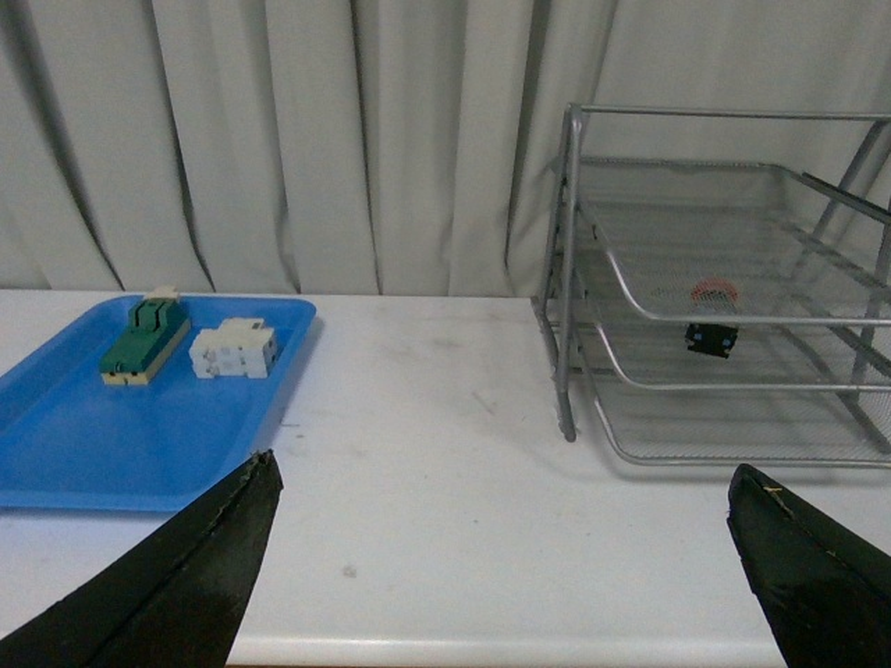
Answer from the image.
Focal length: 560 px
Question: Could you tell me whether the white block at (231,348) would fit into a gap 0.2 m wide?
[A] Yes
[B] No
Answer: [A]

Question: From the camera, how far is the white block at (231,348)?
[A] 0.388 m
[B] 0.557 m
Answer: [B]

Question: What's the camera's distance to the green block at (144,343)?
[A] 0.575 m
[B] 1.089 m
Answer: [A]

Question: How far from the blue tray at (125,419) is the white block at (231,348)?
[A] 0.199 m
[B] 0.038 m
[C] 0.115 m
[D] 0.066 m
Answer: [C]

